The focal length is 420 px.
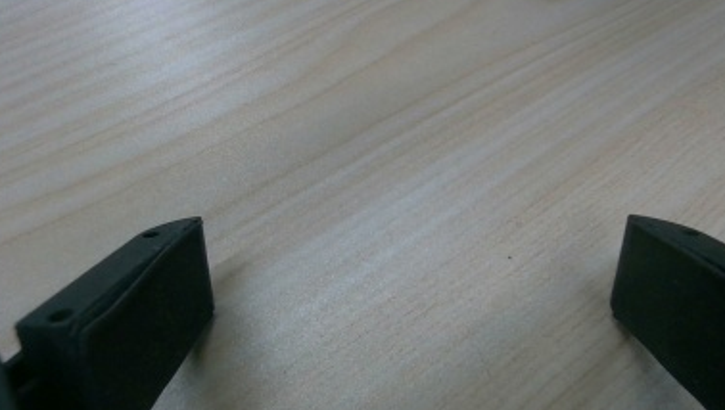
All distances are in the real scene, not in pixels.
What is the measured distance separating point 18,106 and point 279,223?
11.1 cm

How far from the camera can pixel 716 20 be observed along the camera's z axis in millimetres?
170

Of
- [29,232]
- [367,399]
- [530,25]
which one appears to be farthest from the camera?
[530,25]

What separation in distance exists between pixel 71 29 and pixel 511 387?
21.1cm

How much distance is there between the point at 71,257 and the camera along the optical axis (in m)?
0.13

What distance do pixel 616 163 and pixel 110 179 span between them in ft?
0.56

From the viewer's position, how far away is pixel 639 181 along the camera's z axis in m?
0.14

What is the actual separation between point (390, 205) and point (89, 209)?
9.7 centimetres

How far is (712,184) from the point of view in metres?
0.14

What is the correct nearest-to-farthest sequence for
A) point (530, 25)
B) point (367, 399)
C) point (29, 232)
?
point (367, 399), point (29, 232), point (530, 25)

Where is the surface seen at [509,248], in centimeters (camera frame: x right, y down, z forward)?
(4.6, 1.3, 12.7)

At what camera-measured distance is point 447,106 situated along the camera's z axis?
15.2 centimetres

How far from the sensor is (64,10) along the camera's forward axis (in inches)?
7.07

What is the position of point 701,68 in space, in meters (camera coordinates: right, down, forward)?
(0.134, -0.054, 0.158)

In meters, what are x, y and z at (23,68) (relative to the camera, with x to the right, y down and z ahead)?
(-0.131, -0.053, 0.165)

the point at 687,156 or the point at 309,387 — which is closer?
the point at 309,387

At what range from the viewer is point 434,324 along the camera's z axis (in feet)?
0.39

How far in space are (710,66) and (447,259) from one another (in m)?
0.14

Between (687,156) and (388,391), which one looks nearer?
(388,391)

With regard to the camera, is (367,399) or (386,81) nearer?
(367,399)

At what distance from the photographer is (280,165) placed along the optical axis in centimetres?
14.2

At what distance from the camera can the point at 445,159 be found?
14.2 centimetres

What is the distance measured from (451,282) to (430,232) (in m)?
0.02
